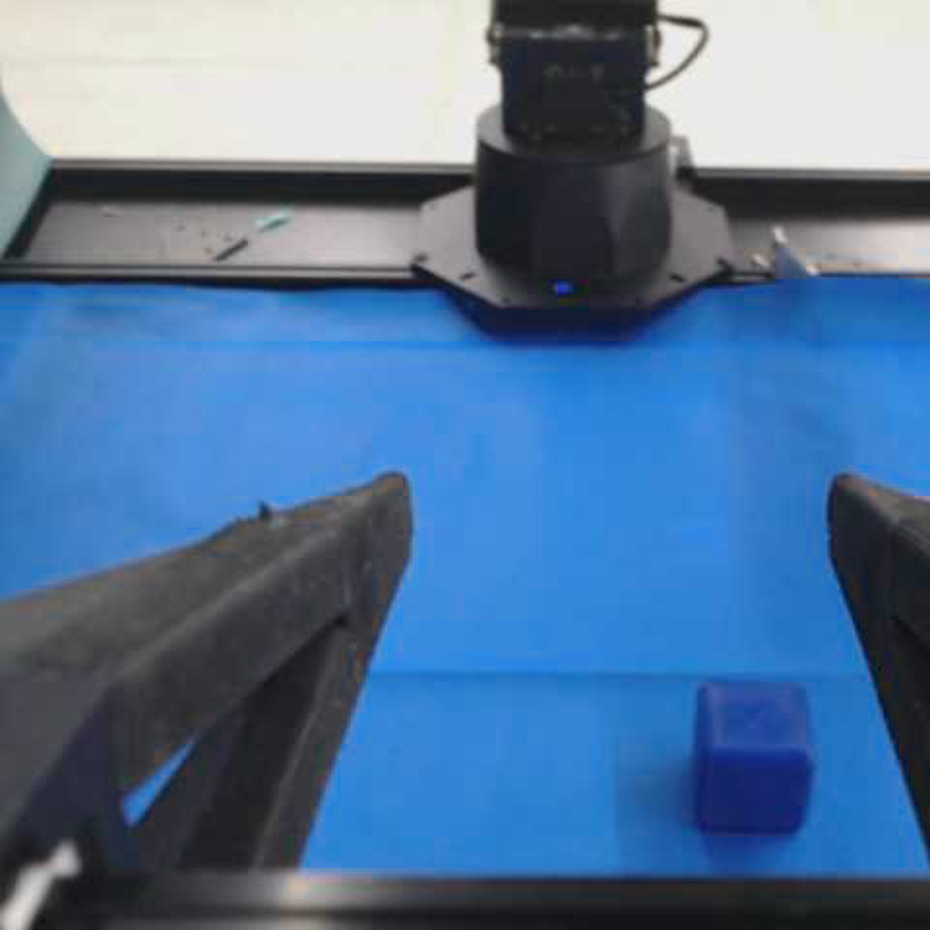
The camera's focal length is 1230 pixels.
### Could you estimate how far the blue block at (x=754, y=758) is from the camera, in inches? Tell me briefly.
Along the camera's viewing axis, the blue block at (x=754, y=758) is 16.3 inches out.

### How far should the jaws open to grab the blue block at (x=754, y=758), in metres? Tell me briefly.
The real width of the blue block at (x=754, y=758) is roughly 0.039 metres.

